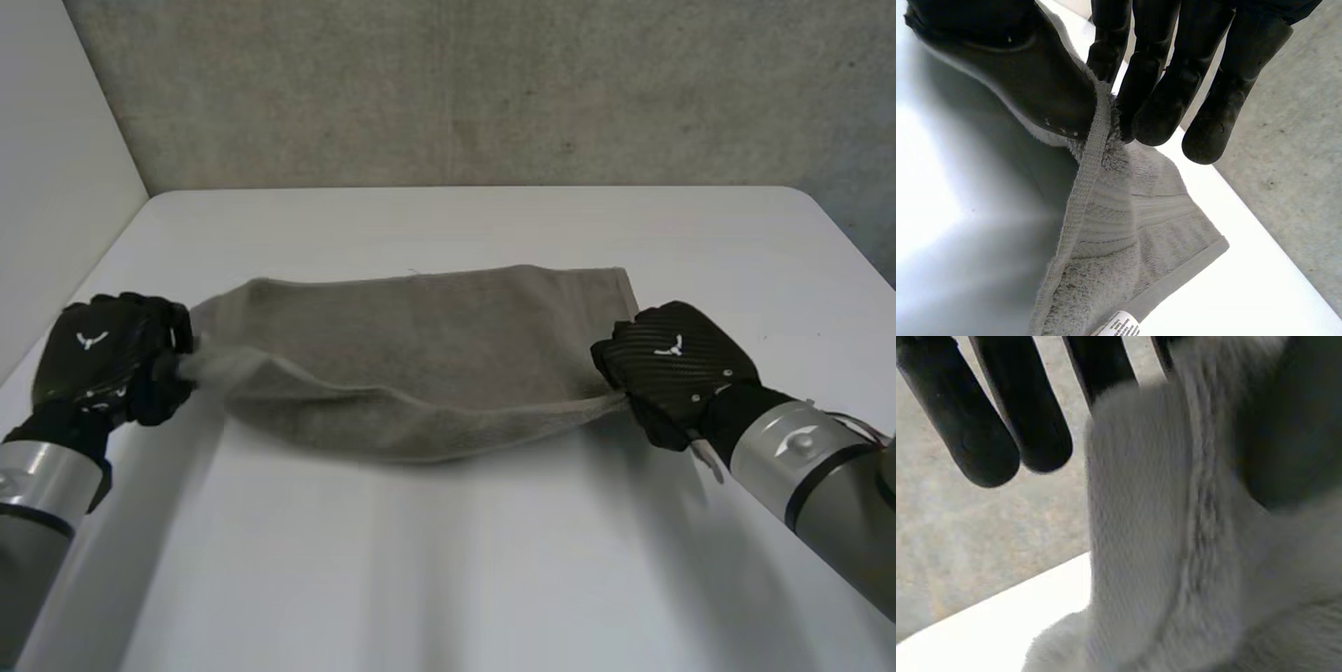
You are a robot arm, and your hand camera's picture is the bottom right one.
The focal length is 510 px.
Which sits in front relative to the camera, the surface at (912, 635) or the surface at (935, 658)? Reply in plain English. It's the surface at (935, 658).
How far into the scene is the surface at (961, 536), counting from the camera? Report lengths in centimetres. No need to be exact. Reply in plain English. Its depth is about 68 cm.
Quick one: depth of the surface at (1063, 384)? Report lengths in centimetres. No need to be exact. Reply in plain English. The surface at (1063, 384) sits about 68 cm away.
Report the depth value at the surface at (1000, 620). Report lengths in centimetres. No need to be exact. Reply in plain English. 58 cm, roughly.
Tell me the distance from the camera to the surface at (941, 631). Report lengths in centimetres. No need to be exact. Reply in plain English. Depth: 64 cm.
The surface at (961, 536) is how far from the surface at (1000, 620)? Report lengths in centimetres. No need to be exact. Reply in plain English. Around 16 cm, point to point.
